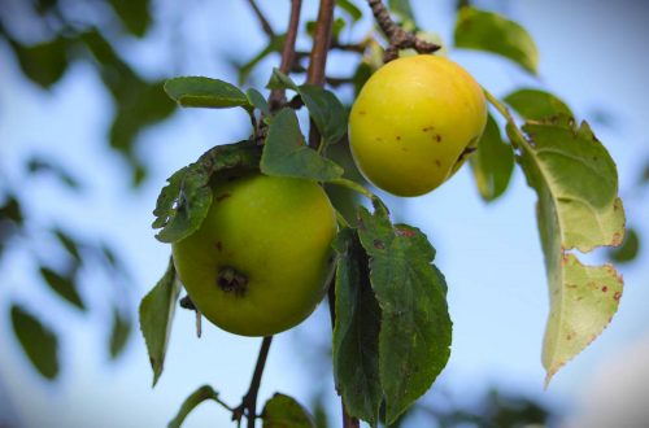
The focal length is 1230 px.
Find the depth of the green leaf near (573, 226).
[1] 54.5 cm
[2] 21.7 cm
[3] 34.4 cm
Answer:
[1] 54.5 cm
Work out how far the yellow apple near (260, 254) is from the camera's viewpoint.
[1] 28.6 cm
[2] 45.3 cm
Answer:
[2] 45.3 cm
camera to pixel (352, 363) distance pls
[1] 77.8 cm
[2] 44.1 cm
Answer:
[2] 44.1 cm
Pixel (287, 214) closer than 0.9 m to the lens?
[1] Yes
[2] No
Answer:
[1] Yes
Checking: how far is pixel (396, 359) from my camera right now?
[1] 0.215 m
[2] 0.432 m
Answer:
[2] 0.432 m
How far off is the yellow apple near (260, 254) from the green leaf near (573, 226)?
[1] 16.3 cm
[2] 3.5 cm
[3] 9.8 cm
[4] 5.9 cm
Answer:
[1] 16.3 cm
